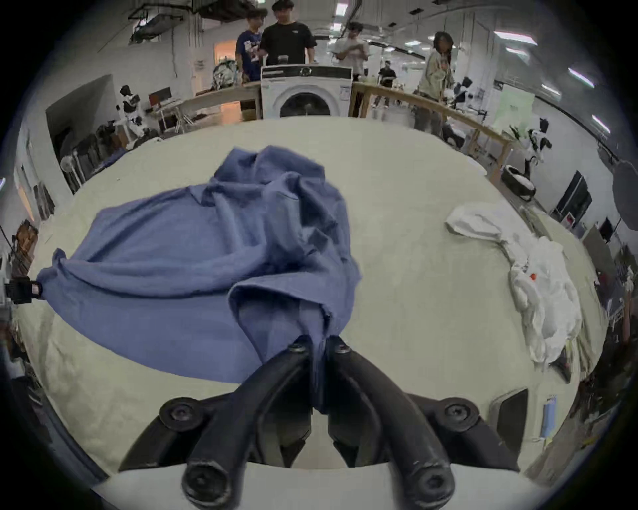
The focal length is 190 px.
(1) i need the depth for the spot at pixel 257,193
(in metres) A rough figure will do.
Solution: approx. 0.28 metres
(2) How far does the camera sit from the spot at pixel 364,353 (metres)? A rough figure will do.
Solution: approx. 0.16 metres
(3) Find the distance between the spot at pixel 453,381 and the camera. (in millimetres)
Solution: approx. 135 millimetres
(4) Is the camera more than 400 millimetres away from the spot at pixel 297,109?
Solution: yes
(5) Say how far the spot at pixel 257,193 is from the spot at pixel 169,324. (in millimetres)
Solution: approx. 231 millimetres
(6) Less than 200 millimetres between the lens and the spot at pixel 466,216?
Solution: no
